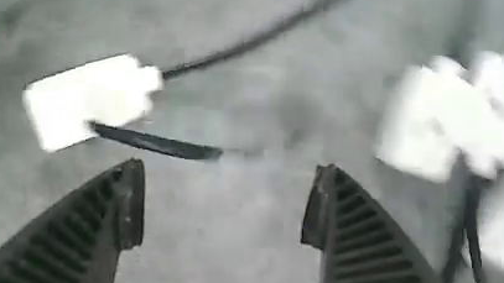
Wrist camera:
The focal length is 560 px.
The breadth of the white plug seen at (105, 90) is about 2.9 cm.
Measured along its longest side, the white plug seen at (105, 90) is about 6.2 cm.
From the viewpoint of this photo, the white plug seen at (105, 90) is 25.9 cm away.
